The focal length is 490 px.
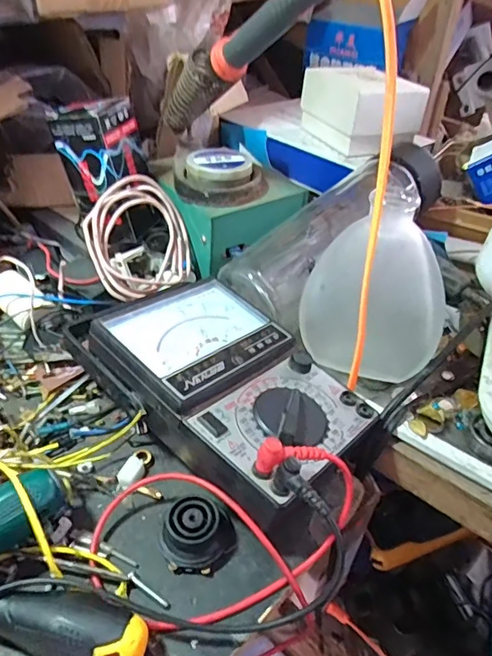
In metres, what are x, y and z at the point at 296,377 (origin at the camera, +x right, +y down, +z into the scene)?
(0.033, 0.033, 0.328)

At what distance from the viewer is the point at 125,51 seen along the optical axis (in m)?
0.47

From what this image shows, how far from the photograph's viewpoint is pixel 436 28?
67.9cm

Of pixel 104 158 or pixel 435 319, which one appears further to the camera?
pixel 104 158

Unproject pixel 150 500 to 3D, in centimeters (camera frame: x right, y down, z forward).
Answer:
(-5.8, 10.5, 30.0)

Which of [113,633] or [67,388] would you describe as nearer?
[113,633]

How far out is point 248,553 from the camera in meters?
0.28

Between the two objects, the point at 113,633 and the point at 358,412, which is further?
the point at 358,412

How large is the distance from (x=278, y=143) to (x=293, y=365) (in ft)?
1.00

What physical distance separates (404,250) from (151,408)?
18.7 cm

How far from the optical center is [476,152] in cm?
49.4

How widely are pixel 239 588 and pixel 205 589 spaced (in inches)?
0.70

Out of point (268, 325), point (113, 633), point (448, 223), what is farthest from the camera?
point (448, 223)

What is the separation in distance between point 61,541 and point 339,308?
21.7cm

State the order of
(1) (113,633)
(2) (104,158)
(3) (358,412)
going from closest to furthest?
(1) (113,633)
(3) (358,412)
(2) (104,158)

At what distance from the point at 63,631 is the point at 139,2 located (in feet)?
1.48

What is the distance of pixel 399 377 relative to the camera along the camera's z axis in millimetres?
356

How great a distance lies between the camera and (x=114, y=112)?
0.39 metres

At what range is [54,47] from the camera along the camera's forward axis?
0.52 metres

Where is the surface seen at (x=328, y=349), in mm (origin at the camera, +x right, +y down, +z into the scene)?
(59, 15, 353)

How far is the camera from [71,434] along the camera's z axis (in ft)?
1.09

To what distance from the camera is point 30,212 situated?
0.47 m

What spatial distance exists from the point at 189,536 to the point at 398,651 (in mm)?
457
